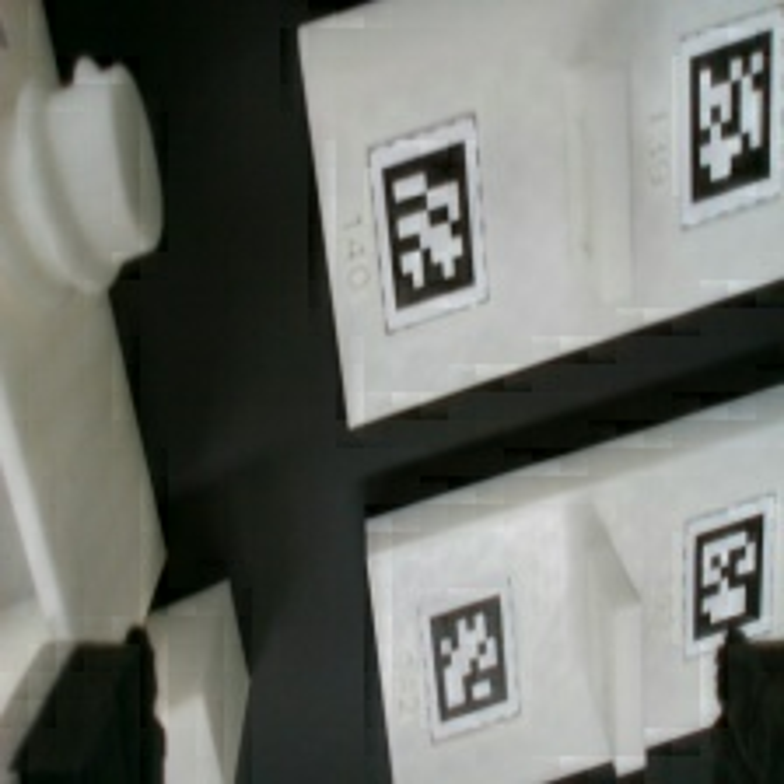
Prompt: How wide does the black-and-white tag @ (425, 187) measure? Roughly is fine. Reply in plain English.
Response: Side to side, the width of the black-and-white tag @ (425, 187) is about 0.03 metres.

